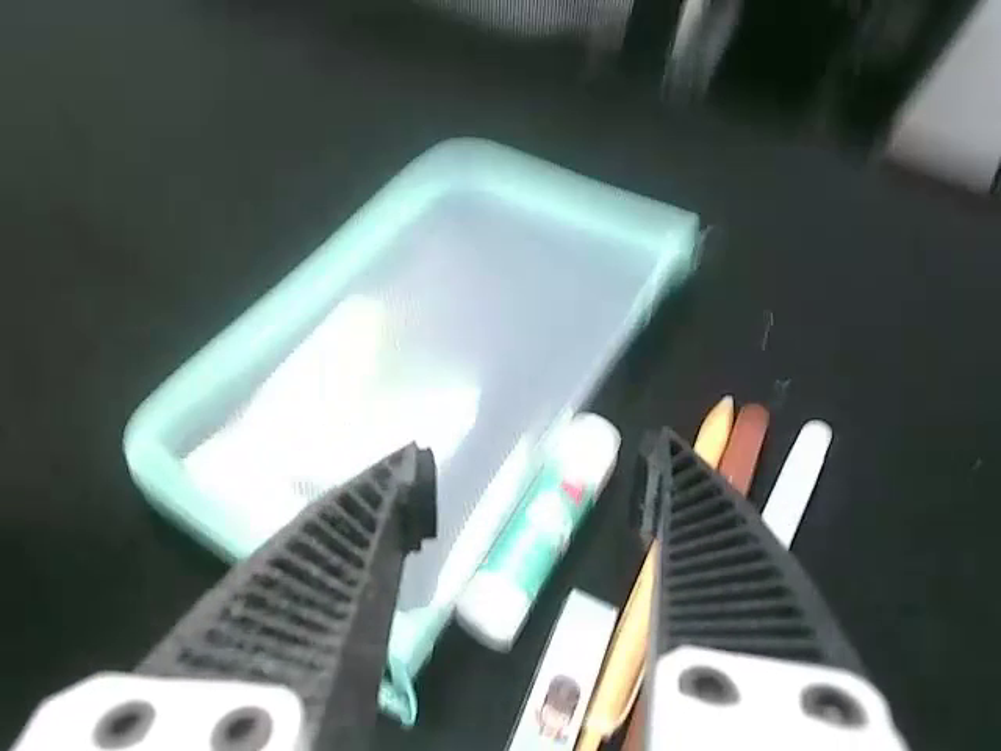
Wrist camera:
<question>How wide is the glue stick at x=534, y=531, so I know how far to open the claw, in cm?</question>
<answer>2.1</answer>
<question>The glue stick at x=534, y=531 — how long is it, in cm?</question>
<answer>9.5</answer>
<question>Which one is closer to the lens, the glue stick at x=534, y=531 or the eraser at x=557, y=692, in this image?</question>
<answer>eraser</answer>
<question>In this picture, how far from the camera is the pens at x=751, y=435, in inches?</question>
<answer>10.8</answer>
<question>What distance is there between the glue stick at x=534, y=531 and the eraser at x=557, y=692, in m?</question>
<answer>0.053</answer>
